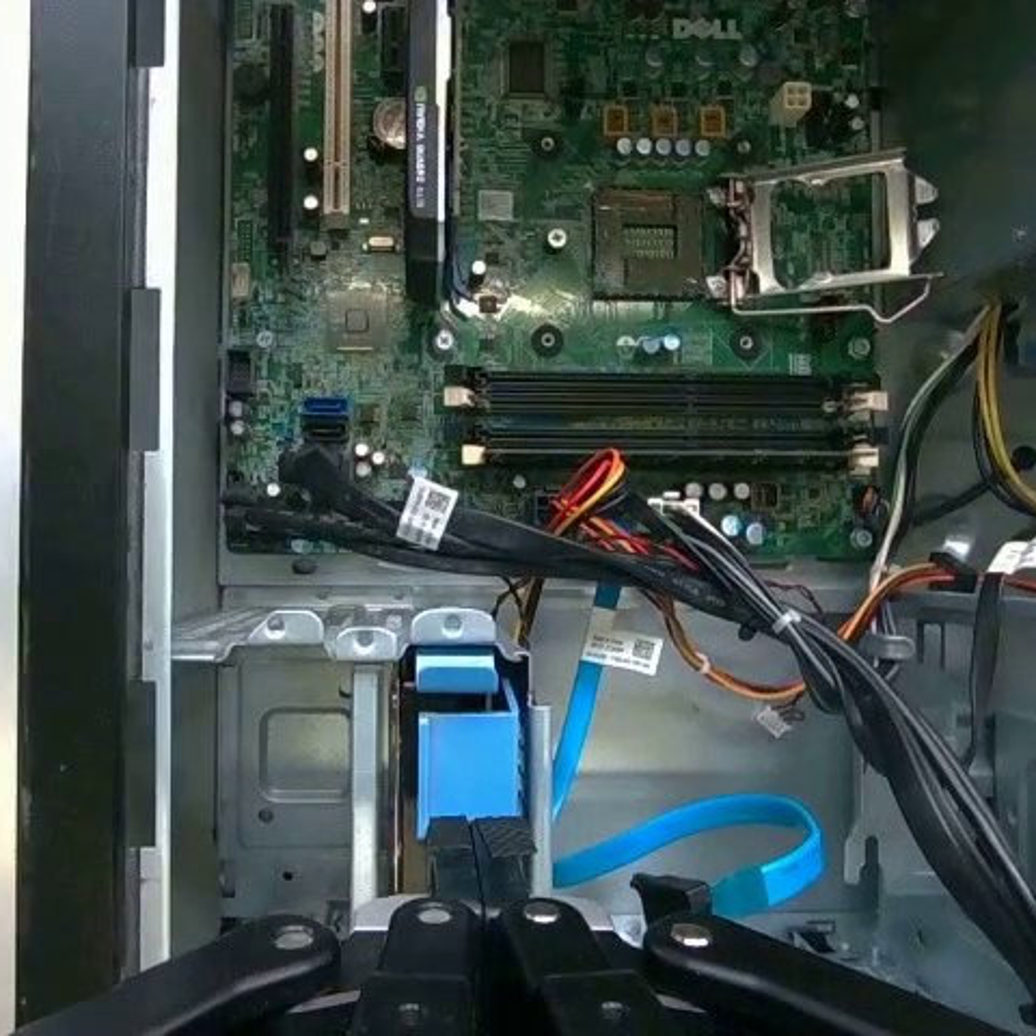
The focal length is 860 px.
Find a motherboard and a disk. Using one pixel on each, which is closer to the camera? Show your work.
Motherboard: at (596, 260), depth ≈ 31.9 cm
Disk: at (456, 756), depth ≈ 17.6 cm
Compare the depths: 17.6 < 31.9
Answer: disk
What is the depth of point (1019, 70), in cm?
25.8
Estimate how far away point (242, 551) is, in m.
0.317
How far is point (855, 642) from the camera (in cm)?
29.9
